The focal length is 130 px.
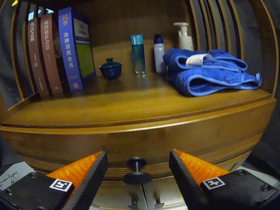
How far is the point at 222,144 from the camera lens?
171mm

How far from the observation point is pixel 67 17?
250 mm

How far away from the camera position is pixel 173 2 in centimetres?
35.7

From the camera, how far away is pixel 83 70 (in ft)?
1.212

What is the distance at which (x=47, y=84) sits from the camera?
31.3cm

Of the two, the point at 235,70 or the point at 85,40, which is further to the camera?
the point at 85,40

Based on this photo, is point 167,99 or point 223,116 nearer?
point 223,116

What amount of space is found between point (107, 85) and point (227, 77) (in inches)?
11.10

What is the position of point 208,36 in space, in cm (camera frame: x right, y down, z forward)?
(23.1, -25.8, 34.5)

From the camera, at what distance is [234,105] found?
16.1cm

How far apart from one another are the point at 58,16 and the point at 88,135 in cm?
40.3

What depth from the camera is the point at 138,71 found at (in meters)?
0.425

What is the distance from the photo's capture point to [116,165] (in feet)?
0.561

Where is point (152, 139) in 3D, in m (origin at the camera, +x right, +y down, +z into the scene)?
(0.015, 0.048, 0.155)

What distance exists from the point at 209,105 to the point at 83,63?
1.209 ft

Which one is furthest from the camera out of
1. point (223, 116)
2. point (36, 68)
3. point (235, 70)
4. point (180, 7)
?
point (180, 7)

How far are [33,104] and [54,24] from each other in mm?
263
